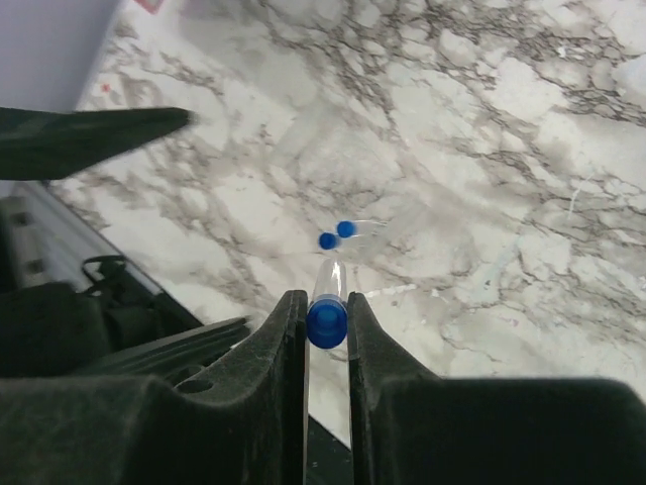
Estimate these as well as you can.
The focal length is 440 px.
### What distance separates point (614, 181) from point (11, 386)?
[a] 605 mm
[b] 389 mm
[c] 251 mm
[b] 389 mm

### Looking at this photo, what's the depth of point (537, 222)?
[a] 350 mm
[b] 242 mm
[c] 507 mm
[a] 350 mm

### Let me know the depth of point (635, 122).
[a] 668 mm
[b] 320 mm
[b] 320 mm

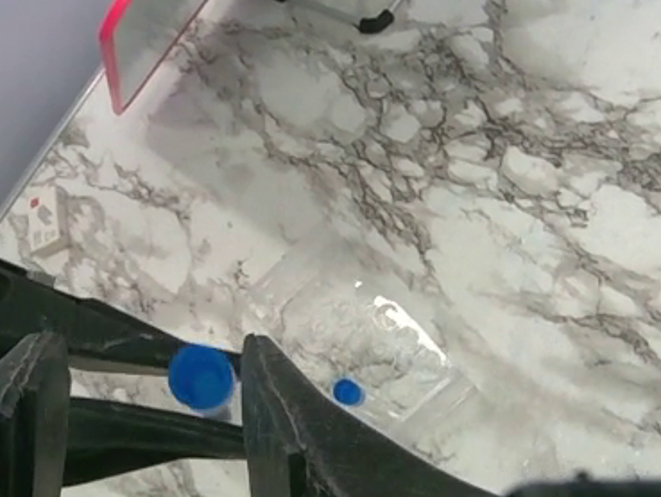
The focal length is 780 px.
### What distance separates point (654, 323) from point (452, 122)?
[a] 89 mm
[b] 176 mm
[b] 176 mm

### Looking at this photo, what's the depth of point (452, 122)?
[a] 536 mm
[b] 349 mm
[a] 536 mm

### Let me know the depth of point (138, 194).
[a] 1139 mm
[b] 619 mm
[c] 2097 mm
[b] 619 mm

